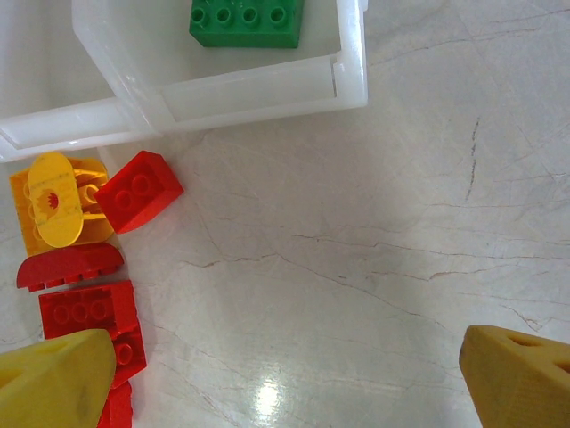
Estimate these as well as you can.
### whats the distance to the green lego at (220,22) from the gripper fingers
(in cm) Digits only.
18.4

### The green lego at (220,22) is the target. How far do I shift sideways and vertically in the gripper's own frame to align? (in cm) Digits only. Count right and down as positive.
[-3.7, -8.3]

